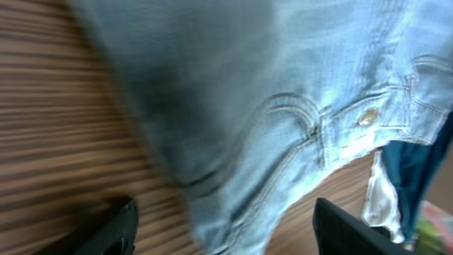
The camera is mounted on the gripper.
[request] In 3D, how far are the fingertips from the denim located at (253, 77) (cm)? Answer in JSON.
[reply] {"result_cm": 6.4}
